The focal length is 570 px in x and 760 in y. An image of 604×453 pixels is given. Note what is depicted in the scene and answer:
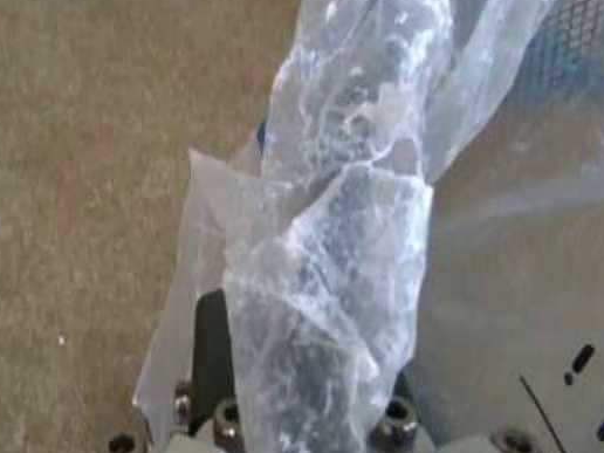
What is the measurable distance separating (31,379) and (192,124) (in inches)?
9.38

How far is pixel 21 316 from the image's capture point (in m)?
0.37

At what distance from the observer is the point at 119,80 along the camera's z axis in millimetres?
521

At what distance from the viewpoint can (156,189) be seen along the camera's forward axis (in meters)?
0.47

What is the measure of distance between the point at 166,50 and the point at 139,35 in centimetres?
2.9

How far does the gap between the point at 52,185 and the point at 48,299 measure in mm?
81

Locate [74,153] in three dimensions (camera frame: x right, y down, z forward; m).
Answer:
(-0.189, -0.046, 0.460)

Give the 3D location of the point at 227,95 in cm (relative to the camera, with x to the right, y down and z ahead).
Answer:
(-7.4, -9.5, 56.5)

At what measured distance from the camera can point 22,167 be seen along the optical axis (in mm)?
434

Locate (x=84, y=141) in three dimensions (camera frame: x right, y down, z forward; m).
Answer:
(-0.183, -0.054, 0.470)

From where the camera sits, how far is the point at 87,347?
38.1cm

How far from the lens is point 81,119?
0.48 m

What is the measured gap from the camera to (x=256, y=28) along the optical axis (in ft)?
2.09

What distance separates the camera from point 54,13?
533 millimetres

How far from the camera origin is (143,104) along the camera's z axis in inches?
20.35
